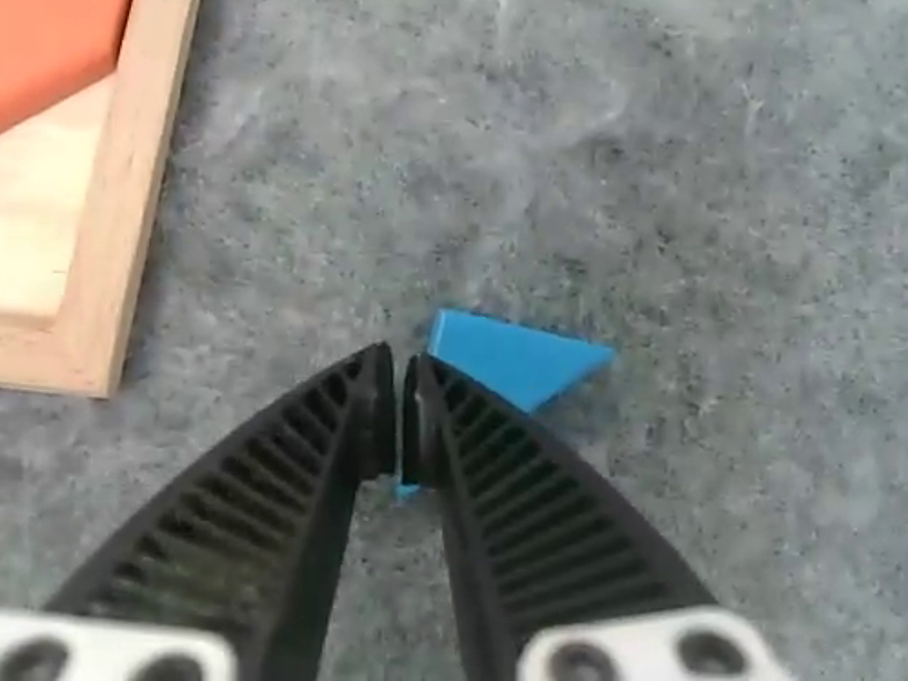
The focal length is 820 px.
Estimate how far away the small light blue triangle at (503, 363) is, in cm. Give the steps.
True size ≈ 2.8 cm
Endpoints: (429, 345), (577, 381)
Apparent size = sqrt((577 - 429)^2 + (381 - 345)^2) = 152 px
Distance from the camera = focal length * true size / apparent size = 820 * 2.8 / 152 = 15.1 cm
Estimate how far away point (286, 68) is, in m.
0.167
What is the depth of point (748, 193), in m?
0.182
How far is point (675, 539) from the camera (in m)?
0.159
